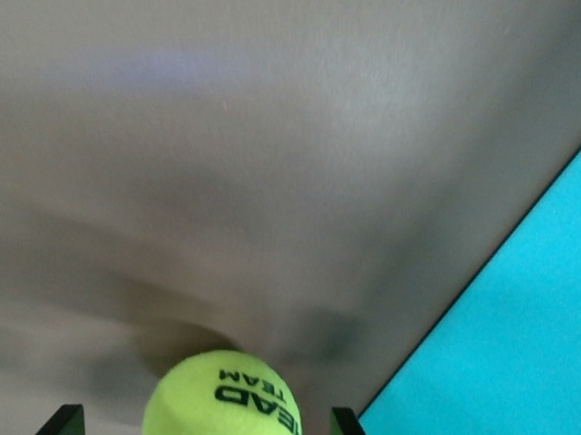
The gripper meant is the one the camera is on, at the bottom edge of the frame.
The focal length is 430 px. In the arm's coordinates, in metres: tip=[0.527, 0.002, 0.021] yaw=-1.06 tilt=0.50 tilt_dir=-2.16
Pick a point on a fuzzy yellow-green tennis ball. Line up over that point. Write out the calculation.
Fuzzy yellow-green tennis ball: pixel (222, 433)
Going straight down, the gripper lands at: (211, 416)
Gap right in the picture ≈ -0.001 m
Gap up in the picture ≈ 0.023 m (measured in the arm's xy plane; from this camera angle, the point appears below the landing spot)
Picture right, in the arm's axes = (cos(yaw), sin(yaw)) = (cos(-1.06), sin(-1.06)) = (0.489, -0.872)
Picture up, in the arm's axes = (-sin(yaw), cos(yaw)) = (0.872, 0.489)
Move = gap right × picture right + gap up × picture up = -0.001 × (0.489, -0.872) + 0.023 × (0.872, 0.489) = (0.020, 0.012) m
New position = tip + move = (0.527, 0.002) + (0.020, 0.012) = (0.547, 0.014) m
Length of the move = √(0.020² + 0.012²) = 0.023 m
Already lined up (within 0.02 m)? 0.023 ≥ 0.02, so no
